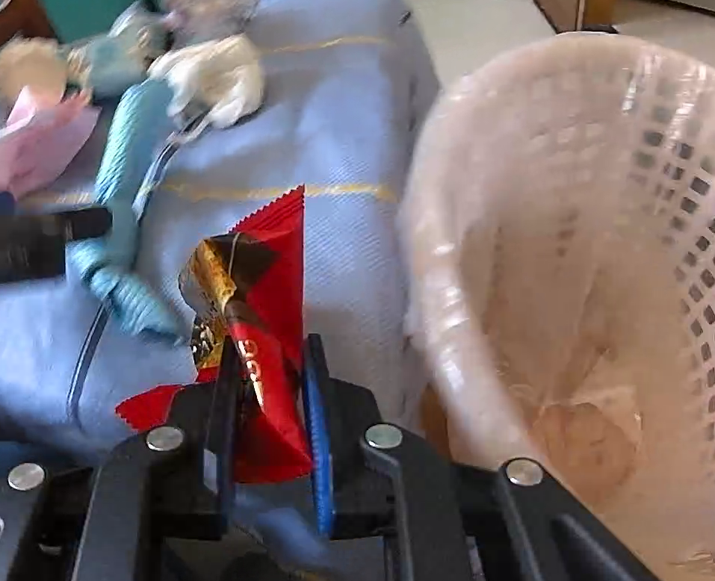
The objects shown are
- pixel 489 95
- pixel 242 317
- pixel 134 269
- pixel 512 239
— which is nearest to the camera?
pixel 242 317

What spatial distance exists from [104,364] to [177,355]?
3.8 cm

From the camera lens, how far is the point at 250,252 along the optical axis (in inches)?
4.57

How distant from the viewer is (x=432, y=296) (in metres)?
0.133

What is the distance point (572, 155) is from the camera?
0.801ft

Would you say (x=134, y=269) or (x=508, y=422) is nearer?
(x=508, y=422)

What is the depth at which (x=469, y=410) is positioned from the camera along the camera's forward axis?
4.52 inches

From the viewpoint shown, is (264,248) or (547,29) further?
(547,29)

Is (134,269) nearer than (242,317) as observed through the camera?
No

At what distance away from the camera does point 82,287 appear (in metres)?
0.209

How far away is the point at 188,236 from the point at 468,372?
0.159 metres

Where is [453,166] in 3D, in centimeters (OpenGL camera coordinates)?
(3.7, 4.5, -16.4)

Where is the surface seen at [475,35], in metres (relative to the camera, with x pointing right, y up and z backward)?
(0.353, 0.680, -1.101)

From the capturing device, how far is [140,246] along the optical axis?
21.9 centimetres

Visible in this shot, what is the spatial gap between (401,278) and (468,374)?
86mm

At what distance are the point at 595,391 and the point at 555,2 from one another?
1.241 metres

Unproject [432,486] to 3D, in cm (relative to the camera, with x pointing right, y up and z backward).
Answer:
(1.3, -3.2, -7.1)

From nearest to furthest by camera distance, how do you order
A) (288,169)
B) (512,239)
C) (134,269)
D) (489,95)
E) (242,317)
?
1. (242,317)
2. (489,95)
3. (134,269)
4. (288,169)
5. (512,239)

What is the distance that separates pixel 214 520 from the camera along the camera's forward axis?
66 millimetres

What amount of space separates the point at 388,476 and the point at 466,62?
1.157m

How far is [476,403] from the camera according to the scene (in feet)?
0.377

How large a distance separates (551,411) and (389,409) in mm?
222

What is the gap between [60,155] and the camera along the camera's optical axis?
246 millimetres
